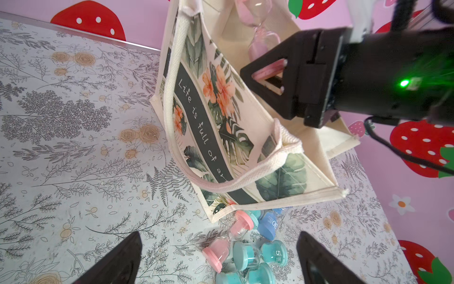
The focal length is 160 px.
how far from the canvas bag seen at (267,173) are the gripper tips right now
6.0 cm.
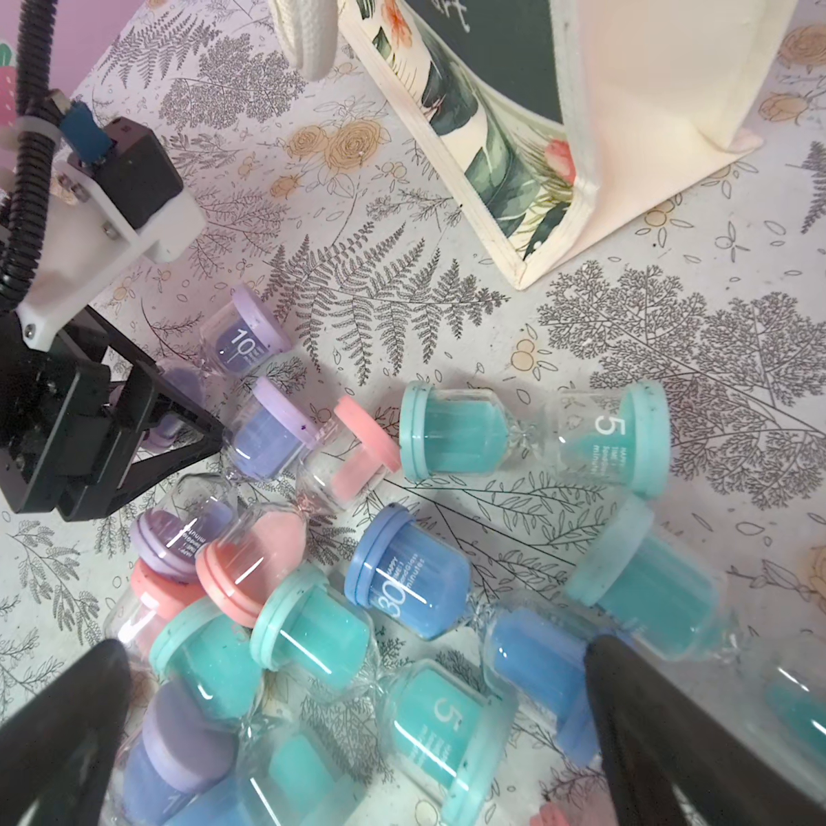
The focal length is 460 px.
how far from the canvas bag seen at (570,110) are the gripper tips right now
18.9 cm.
